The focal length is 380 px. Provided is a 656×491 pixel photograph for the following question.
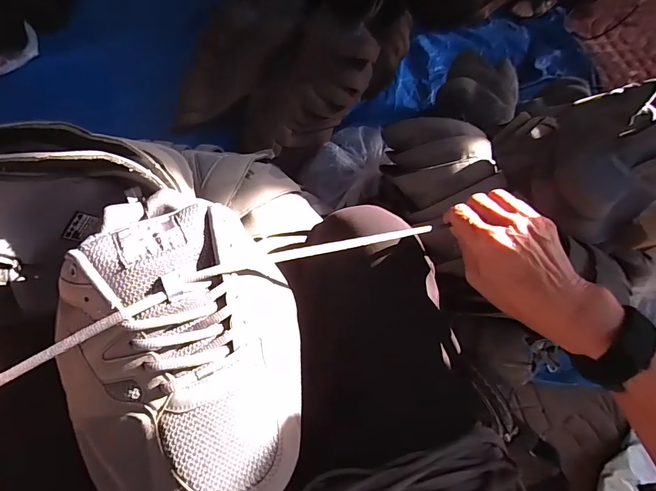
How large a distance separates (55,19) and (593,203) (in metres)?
1.429

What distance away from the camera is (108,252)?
0.773ft

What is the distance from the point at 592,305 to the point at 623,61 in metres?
1.102

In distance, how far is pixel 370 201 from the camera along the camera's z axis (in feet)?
2.613

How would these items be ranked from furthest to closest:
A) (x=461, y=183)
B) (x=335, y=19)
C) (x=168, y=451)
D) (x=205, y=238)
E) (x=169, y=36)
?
(x=169, y=36) > (x=335, y=19) > (x=461, y=183) > (x=205, y=238) > (x=168, y=451)

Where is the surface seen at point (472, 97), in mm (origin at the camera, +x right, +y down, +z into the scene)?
(319, -333, 851)

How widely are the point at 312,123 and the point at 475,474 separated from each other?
2.255 ft

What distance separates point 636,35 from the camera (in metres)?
1.165

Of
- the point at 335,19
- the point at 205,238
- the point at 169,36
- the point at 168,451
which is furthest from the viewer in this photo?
the point at 169,36

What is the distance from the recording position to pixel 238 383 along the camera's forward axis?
25.1cm

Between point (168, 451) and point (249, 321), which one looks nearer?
point (168, 451)

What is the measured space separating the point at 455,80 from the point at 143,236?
32.86 inches

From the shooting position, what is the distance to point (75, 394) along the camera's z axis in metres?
0.250

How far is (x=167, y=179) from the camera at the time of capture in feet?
1.071

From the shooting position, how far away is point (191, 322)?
0.251m

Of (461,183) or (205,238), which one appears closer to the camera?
(205,238)

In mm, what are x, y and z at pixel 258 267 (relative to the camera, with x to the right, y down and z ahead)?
(-56, 16, 295)

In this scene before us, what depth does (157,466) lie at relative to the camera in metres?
0.227

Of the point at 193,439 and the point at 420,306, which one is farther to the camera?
the point at 420,306

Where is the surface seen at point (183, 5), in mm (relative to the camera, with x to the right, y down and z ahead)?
(-511, -850, 1241)

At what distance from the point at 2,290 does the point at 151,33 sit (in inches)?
50.87

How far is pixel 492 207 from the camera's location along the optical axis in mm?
341

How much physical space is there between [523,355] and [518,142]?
0.347 metres
